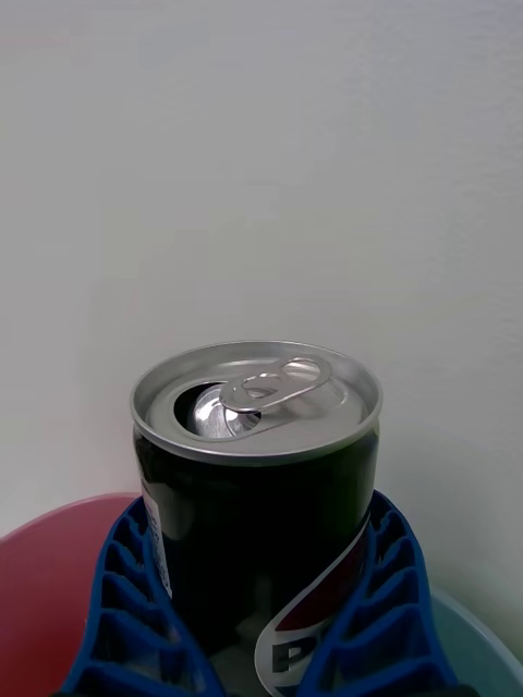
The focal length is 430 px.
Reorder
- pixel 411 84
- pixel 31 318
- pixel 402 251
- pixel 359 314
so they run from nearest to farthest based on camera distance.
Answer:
pixel 411 84 < pixel 402 251 < pixel 359 314 < pixel 31 318

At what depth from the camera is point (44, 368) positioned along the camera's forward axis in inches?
14.09

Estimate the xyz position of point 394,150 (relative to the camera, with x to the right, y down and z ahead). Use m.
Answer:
(0.052, -0.076, 0.160)

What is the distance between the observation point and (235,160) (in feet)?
0.64

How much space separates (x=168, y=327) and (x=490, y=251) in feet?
0.57

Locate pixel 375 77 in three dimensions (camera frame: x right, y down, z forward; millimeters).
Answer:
(43, -100, 155)

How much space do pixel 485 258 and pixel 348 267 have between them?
54 millimetres

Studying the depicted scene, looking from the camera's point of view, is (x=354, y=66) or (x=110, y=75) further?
(x=110, y=75)

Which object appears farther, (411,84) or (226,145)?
(226,145)

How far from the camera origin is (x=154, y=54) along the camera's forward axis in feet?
0.65

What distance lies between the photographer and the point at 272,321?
0.22 m

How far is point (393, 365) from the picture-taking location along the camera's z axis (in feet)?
0.63

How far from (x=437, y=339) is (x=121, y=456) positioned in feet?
0.87

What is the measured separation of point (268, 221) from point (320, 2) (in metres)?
0.08

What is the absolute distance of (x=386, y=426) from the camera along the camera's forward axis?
0.21 metres

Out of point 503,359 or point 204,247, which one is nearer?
point 503,359

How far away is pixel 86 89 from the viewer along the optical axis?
225mm

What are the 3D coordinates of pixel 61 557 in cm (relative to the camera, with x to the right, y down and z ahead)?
(-14.9, 15.7, 32.4)

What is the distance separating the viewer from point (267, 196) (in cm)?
19.4

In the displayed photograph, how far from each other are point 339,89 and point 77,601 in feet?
1.25

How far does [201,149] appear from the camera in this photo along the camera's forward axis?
0.20 meters

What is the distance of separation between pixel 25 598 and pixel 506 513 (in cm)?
32.1

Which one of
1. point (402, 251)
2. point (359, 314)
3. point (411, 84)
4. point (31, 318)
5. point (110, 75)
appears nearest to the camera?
point (411, 84)
